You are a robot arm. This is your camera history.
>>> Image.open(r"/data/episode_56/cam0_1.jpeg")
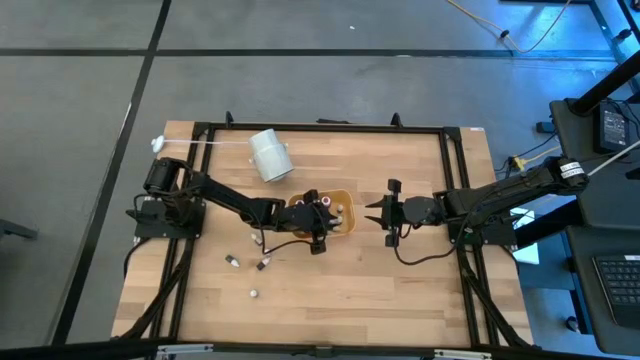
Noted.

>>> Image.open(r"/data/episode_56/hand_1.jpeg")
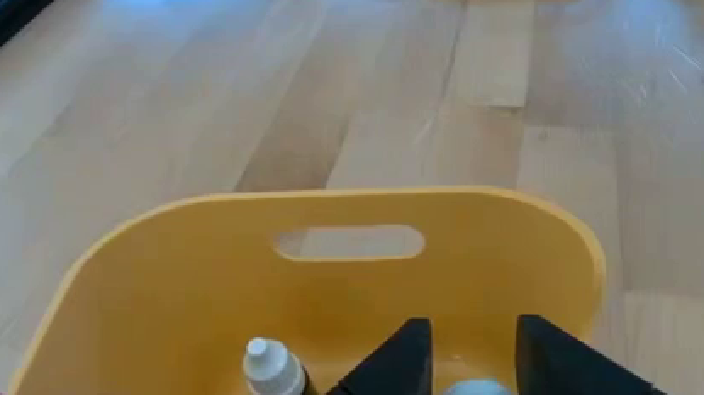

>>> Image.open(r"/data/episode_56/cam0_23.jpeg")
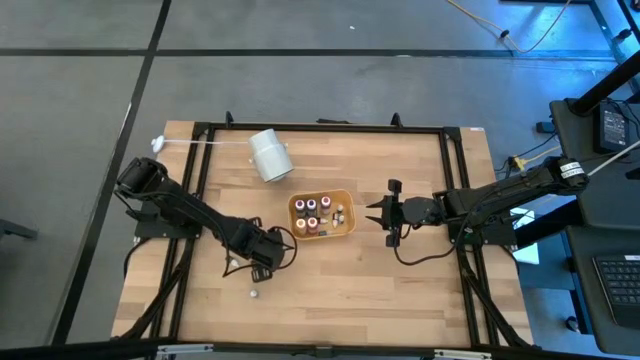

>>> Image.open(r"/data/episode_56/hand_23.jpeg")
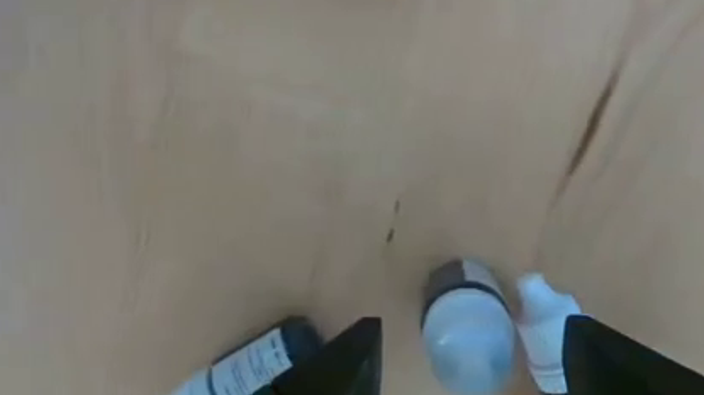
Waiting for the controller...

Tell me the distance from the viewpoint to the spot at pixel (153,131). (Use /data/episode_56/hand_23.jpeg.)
The z-distance from the camera to the spot at pixel (153,131) is 13.7 centimeters.
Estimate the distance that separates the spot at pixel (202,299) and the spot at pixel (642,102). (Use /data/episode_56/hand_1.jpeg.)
The distance separating the spot at pixel (202,299) and the spot at pixel (642,102) is roughly 23.6 centimeters.
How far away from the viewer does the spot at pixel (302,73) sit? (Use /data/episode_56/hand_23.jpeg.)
The distance from the camera to the spot at pixel (302,73) comes out to 13.1 centimeters.
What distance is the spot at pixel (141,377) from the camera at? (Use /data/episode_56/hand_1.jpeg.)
Measured from the camera, the spot at pixel (141,377) is 16.4 centimeters away.
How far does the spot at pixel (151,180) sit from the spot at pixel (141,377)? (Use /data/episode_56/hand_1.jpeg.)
Going straight from the spot at pixel (141,377) to the spot at pixel (151,180) covers 15.3 centimeters.
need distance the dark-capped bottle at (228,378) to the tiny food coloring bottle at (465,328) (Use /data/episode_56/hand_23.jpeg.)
Measured point to point, the dark-capped bottle at (228,378) and the tiny food coloring bottle at (465,328) are 5.6 centimeters apart.
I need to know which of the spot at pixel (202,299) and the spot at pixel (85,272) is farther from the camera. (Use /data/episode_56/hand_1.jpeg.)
Of the pair the spot at pixel (202,299) and the spot at pixel (85,272), the one farther out is the spot at pixel (202,299).
